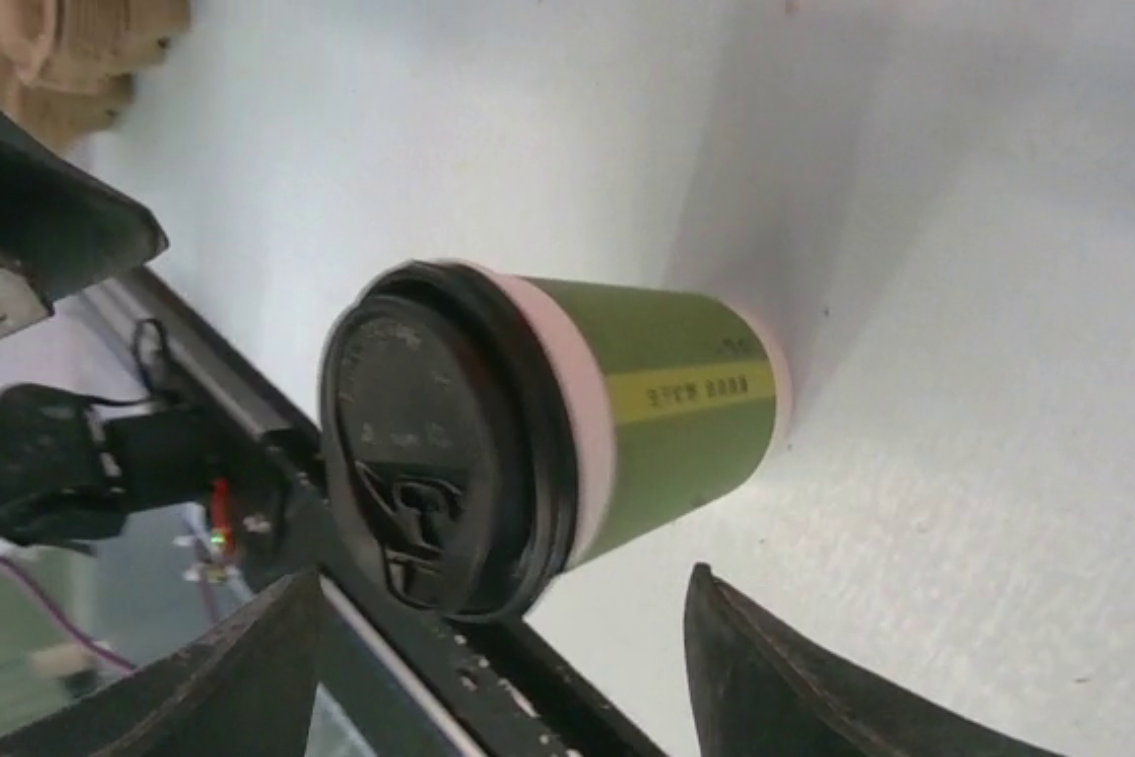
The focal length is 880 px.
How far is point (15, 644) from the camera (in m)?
0.880
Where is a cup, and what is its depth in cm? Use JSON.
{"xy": [549, 408], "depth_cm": 18.7}
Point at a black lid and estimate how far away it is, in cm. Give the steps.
Position in the image: (447, 423)
Edges: (427, 264), (468, 617)
Size in the image = √((468 - 427)² + (617 - 264)²) = 355 px
Real size ≈ 8.1 cm
Depth = focal length · real size / size in the image = 880 · 8.1 / 355 = 20.1 cm
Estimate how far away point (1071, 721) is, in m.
0.224
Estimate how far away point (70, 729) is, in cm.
8.2
